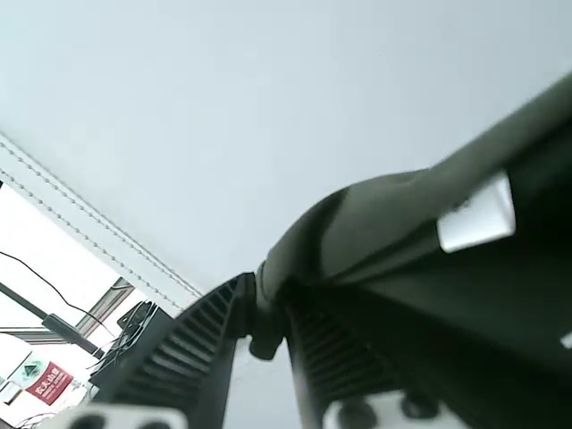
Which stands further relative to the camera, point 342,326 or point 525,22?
point 525,22

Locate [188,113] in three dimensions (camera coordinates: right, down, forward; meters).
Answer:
(-0.124, -0.131, 0.522)

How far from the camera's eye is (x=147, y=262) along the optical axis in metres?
0.595

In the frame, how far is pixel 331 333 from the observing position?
100 millimetres

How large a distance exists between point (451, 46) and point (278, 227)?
31.4 centimetres

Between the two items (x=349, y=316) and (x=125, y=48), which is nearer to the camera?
(x=349, y=316)

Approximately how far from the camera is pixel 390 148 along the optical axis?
51.7 centimetres

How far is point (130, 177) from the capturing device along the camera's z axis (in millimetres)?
566

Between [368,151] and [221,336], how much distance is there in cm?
45.1

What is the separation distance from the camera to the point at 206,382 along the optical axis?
0.089m

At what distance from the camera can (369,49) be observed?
46.9 centimetres

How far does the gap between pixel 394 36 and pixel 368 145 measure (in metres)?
0.128

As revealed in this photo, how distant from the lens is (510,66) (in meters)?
0.461

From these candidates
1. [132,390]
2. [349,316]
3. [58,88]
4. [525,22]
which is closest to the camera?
[132,390]

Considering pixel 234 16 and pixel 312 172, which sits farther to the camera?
pixel 312 172

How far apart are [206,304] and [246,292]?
1.5cm

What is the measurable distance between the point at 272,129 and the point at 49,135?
300 mm

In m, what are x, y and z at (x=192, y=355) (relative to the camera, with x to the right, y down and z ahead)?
(-0.021, 0.033, 0.094)

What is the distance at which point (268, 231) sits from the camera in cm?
58.9

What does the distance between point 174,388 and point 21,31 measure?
56.2cm

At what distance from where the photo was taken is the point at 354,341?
95 mm

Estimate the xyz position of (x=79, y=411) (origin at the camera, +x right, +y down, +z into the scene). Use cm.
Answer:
(-3.6, 3.5, 7.1)

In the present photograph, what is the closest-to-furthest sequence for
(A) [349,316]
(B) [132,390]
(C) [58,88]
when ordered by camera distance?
(B) [132,390] < (A) [349,316] < (C) [58,88]
